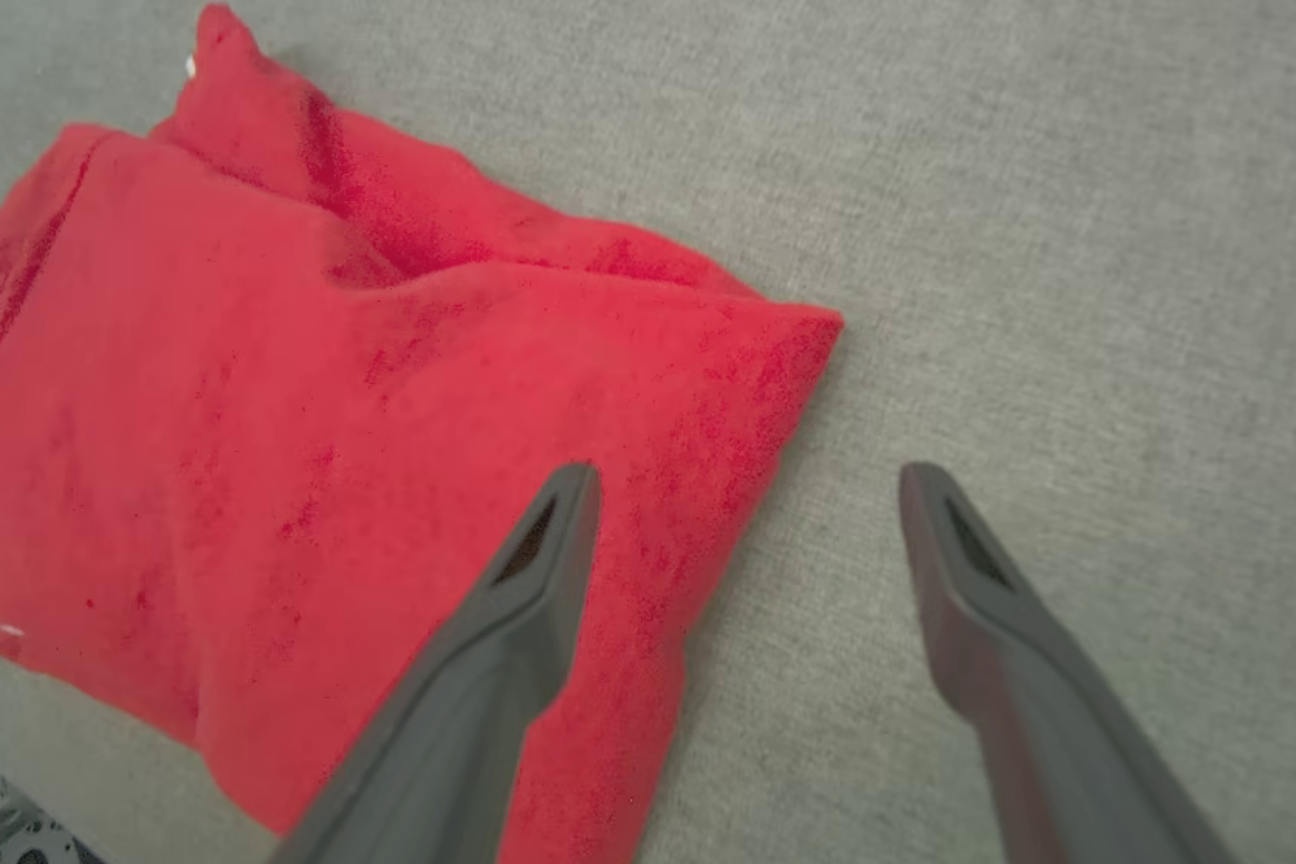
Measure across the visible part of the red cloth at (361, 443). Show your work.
Actual size: about 14.8 cm
Endpoints: (203, 758), (493, 181)
Apparent size = sqrt((493 - 203)^2 + (758 - 181)^2) = 646 px
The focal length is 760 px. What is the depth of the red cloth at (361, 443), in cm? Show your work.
Depth = focal length * actual size / apparent size = 760 * 14.8 / 646 = 17.4 cm
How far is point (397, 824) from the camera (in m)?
0.061
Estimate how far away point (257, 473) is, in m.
0.161
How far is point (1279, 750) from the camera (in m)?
0.145
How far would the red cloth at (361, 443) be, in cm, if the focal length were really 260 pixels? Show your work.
Depth = focal length * actual size / apparent size = 260 * 14.8 / 646 = 6.0 cm
